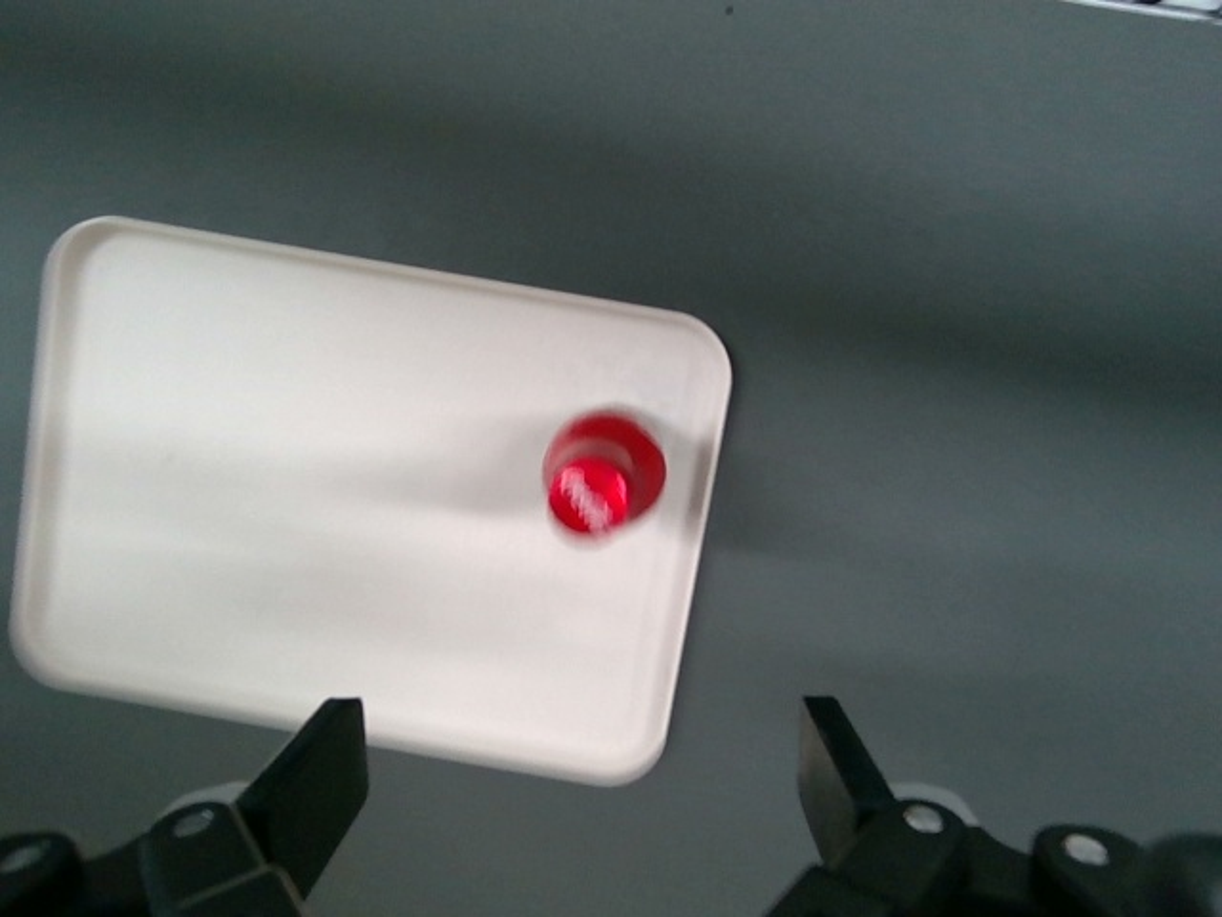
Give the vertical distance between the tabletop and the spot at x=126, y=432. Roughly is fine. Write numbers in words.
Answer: zero centimetres
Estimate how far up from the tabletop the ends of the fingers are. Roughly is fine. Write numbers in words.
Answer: twenty-seven centimetres
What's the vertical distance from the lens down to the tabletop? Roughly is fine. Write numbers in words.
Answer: forty-two centimetres
